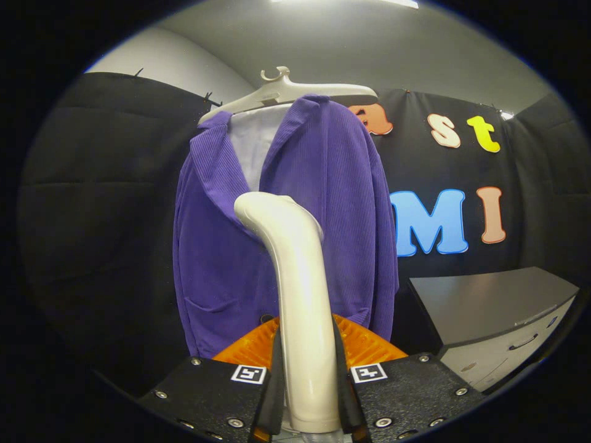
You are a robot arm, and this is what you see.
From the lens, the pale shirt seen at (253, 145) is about 31.0 cm away.
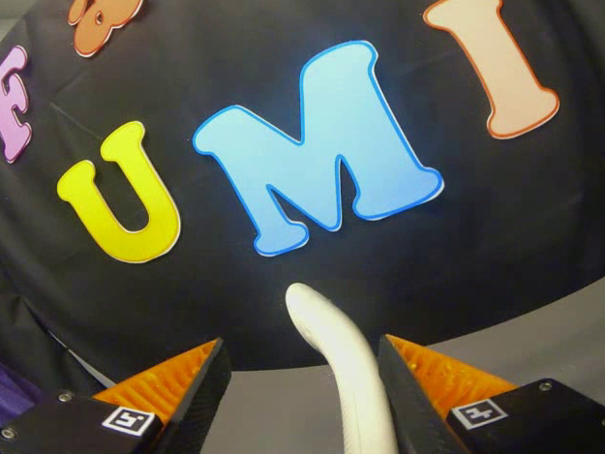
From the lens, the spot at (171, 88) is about 48.9 cm away.
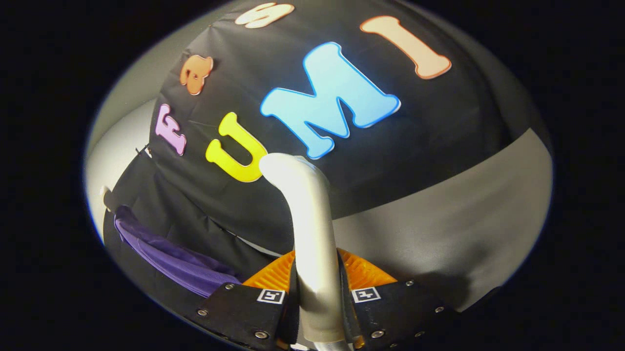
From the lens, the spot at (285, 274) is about 9.2 cm away.
